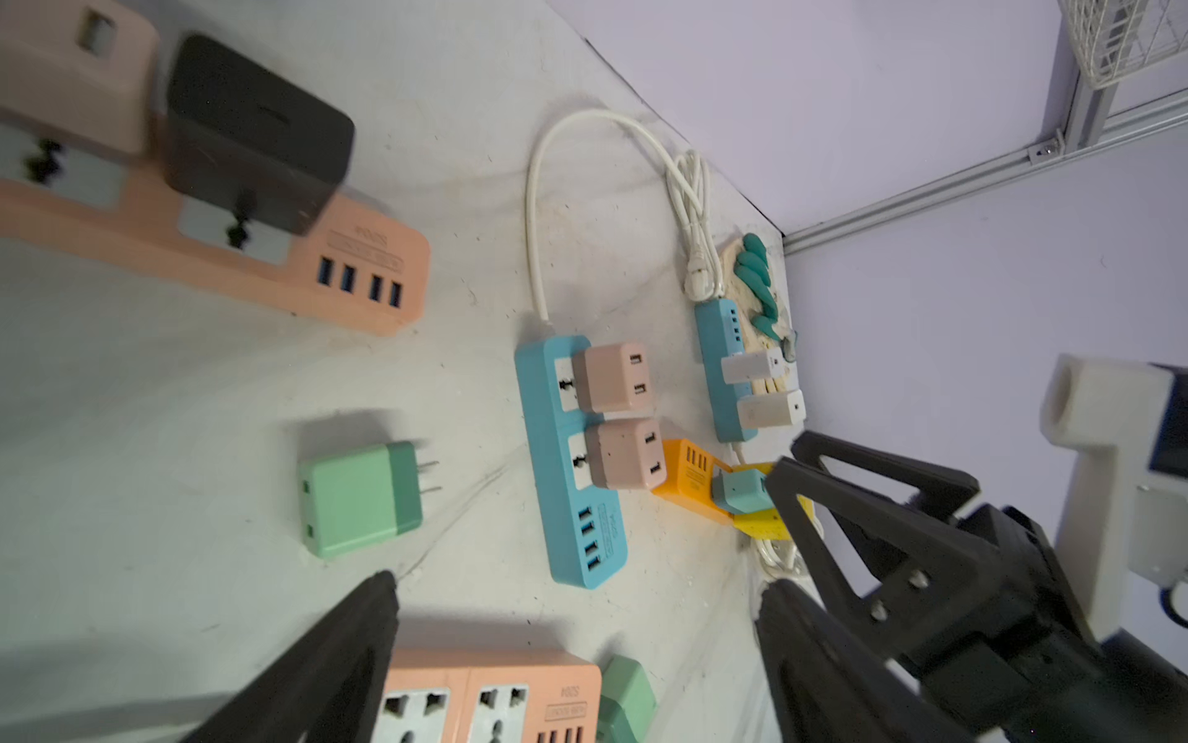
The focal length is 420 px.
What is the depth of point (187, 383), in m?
0.170
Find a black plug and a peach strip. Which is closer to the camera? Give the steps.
Black plug: at (257, 129), depth: about 13.3 cm
Peach strip: at (360, 276), depth: about 19.6 cm
Comparison: 13.3 < 19.6
Closer to the camera: black plug
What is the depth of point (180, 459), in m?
0.166
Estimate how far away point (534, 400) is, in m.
0.283
